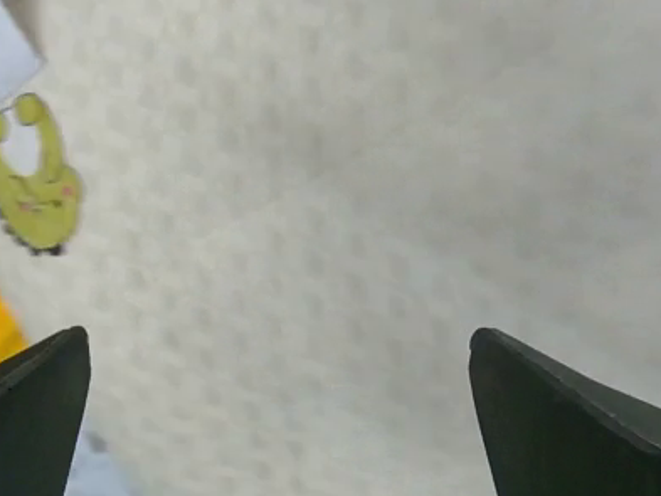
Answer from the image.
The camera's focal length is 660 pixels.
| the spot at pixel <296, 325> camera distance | 24.2 cm. |
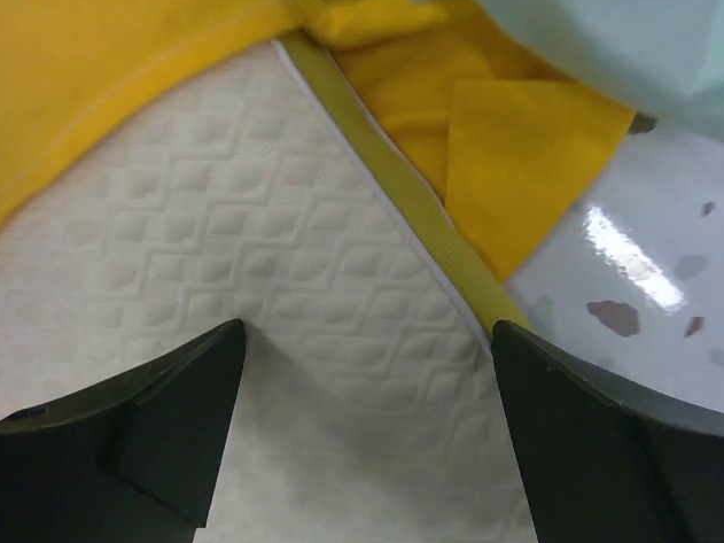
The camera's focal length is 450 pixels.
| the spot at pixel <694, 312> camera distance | 16.5 cm. |
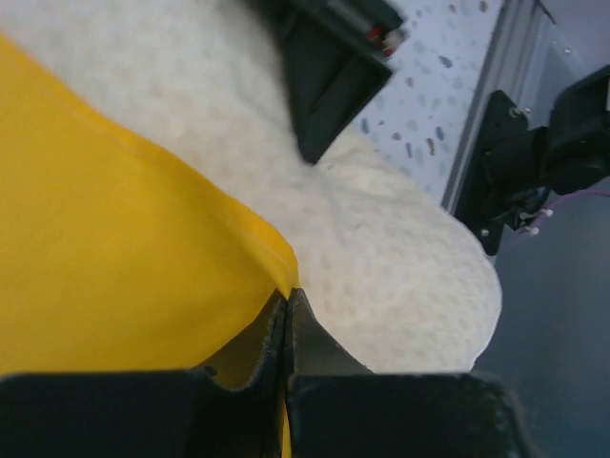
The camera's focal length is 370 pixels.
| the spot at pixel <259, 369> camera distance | 7.4 cm. |
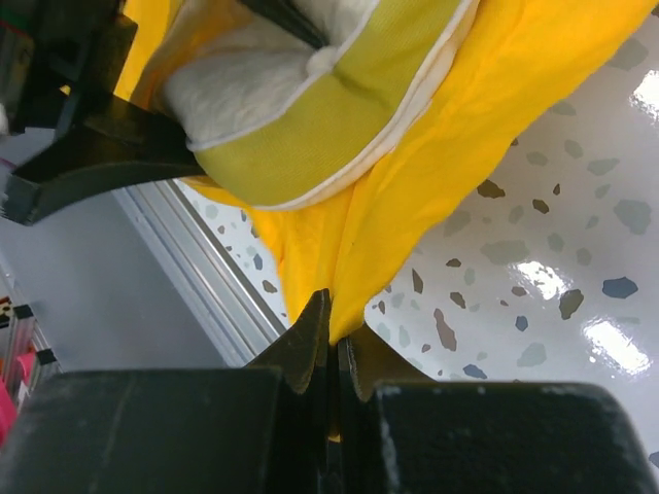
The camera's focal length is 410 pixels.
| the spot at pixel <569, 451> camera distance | 3.0 cm. |
